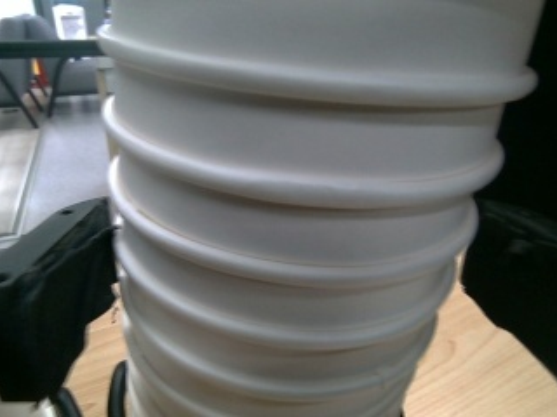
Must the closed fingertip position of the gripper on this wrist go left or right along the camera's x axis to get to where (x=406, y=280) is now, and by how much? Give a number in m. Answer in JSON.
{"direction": "right", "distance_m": 0.020}

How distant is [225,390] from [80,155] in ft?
8.63

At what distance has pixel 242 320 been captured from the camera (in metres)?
0.06

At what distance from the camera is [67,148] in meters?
2.43

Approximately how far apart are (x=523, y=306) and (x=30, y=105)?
3.88m

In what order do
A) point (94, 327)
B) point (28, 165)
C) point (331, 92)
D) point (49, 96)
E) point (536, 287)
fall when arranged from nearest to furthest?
point (331, 92) → point (536, 287) → point (94, 327) → point (28, 165) → point (49, 96)

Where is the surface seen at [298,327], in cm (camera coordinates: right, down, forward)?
(0.3, 1.9, 6.1)

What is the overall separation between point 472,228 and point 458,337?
315mm

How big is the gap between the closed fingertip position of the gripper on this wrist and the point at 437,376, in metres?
0.26

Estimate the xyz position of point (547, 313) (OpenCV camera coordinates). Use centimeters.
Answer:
(5.3, 2.1, 7.8)

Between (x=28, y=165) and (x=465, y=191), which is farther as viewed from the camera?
(x=28, y=165)

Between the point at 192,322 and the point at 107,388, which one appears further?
the point at 107,388

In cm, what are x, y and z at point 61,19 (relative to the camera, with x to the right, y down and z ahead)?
(-224.2, -195.6, 372.5)

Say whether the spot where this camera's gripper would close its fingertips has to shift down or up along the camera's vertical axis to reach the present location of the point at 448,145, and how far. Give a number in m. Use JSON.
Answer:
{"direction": "up", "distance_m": 0.016}

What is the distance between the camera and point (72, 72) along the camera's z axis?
2917 millimetres

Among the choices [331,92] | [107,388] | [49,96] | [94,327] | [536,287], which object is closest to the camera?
[331,92]

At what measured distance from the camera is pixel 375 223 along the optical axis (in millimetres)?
55

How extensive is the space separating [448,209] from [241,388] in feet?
0.15

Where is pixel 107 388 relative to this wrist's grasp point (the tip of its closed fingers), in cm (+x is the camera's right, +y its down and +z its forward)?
(-12.6, 12.4, 15.1)

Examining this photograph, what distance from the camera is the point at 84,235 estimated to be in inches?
3.06

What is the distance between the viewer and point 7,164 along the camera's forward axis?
214.4 centimetres

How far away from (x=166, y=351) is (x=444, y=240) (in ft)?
0.17

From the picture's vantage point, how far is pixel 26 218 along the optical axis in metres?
1.64

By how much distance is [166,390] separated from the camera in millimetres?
74

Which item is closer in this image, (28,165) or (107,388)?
(107,388)

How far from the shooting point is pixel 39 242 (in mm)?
70

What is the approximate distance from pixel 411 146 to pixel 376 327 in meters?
0.03
